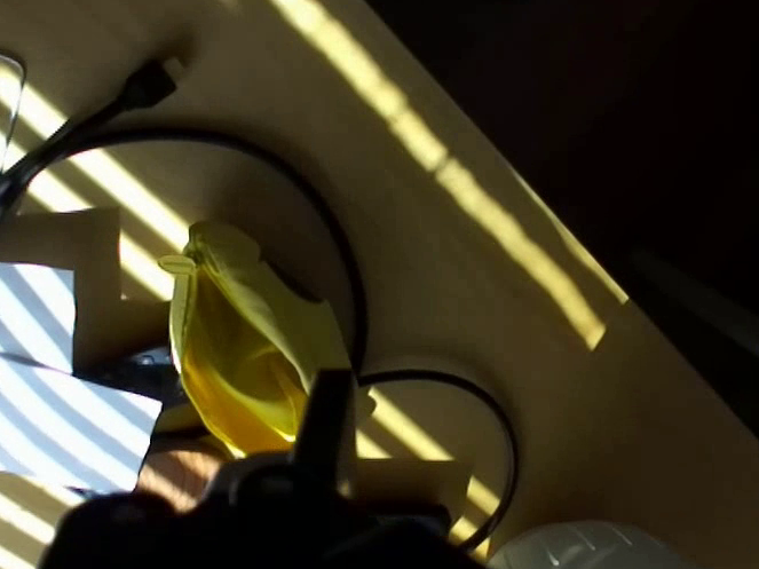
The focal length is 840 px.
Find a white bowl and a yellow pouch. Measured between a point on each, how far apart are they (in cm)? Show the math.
White bowl: at (577, 551), depth ≈ 57.6 cm
Yellow pouch: at (238, 346), depth ≈ 50.8 cm
Offset in the image plane ≈ 26.1 cm
Depth offset = 57.6 − 50.8 = 6.8 cm
Total distance = √(offset in the image plane² + depth offset²) = √(26.1² + 6.8²) = 27.0 cm
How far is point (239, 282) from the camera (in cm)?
48.8
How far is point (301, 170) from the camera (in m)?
0.525
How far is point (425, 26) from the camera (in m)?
1.269
